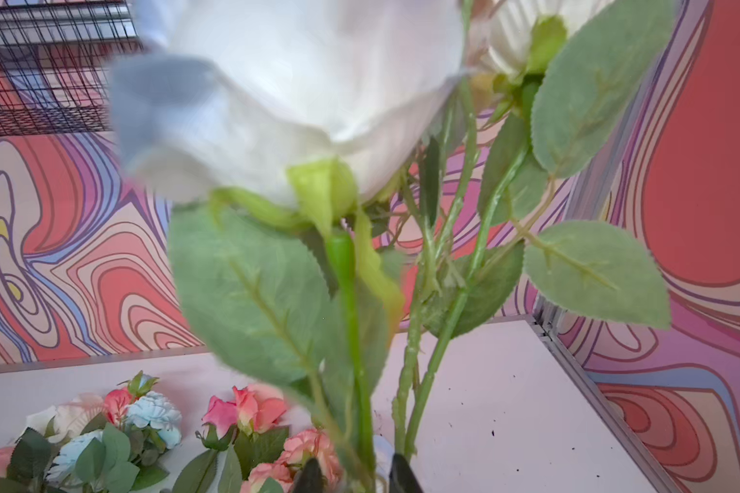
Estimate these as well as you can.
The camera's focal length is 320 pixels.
is the stem @ column 460, row 300 close enough for the fingertips if they can only reach 0.097 meters? Format: JSON
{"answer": true}
Is the white rose @ column 276, row 84 to the right of the parallel jaws? Format: JSON
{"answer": false}
Taking the white rose @ column 276, row 84 as the starting point, is the stem @ column 460, row 300 up or down in the frame? Format: JSON
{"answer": "down"}
